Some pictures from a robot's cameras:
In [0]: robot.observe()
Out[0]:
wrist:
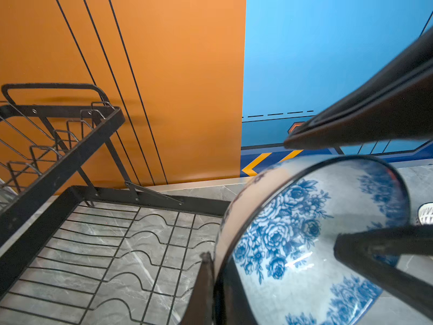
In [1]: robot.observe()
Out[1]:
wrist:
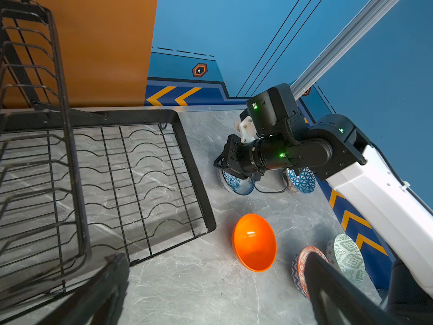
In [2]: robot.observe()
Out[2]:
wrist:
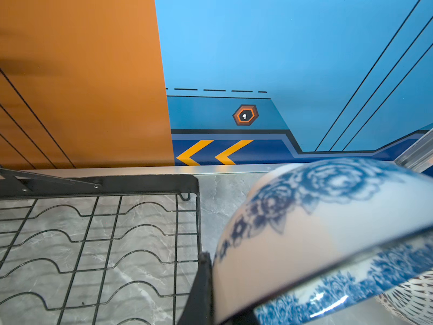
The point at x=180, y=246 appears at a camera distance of 28.7 cm.
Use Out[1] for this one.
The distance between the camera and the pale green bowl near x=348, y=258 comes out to 54.9 cm.
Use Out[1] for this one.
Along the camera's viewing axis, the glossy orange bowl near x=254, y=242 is 44.0 cm out.
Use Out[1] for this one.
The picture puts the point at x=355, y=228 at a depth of 66.1 cm.
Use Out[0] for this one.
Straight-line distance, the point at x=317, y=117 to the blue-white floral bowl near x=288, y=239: 8.3 cm.
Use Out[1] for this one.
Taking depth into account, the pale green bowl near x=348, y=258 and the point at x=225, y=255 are 40.6 cm apart.
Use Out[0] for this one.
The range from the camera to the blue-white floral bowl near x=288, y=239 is 12.8 cm.
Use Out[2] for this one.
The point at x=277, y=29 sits 23.0 cm from the camera.
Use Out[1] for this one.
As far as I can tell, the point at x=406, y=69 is 49.5 cm from the camera.
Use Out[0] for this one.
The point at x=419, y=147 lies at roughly 49.5 cm from the camera.
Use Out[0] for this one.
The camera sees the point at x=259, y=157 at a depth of 47.4 cm.
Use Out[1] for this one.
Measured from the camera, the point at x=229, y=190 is 48.8 cm away.
